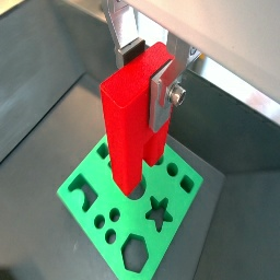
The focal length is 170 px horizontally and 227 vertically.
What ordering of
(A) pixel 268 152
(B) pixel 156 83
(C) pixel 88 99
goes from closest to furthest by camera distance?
(B) pixel 156 83 → (A) pixel 268 152 → (C) pixel 88 99

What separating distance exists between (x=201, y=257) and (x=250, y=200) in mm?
137

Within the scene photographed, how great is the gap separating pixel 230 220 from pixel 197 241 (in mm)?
78

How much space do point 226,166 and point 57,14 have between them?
584mm

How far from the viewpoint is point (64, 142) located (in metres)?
0.467

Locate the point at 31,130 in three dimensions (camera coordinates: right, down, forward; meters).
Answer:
(-0.298, -0.020, 0.478)

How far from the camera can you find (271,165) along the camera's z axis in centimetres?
36.1

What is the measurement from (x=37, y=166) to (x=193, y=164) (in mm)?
408

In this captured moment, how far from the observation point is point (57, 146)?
46.2cm

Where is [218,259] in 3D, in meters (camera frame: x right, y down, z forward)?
(0.161, 0.178, 0.334)

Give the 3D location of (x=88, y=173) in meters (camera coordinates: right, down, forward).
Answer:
(-0.107, 0.056, 0.383)

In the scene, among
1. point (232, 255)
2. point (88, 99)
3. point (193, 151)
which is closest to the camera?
point (232, 255)

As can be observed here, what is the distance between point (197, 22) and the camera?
2.78 inches

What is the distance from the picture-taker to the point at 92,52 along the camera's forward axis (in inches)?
20.09

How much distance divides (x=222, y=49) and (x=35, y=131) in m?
0.521

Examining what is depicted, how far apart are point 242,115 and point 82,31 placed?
0.447 meters

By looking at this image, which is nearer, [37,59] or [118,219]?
[118,219]

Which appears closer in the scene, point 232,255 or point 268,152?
point 232,255

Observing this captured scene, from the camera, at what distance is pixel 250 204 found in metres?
0.351

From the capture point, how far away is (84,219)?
34.3cm

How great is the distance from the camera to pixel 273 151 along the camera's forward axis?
34.7 centimetres

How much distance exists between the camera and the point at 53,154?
45.3 centimetres

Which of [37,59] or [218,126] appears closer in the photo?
[218,126]
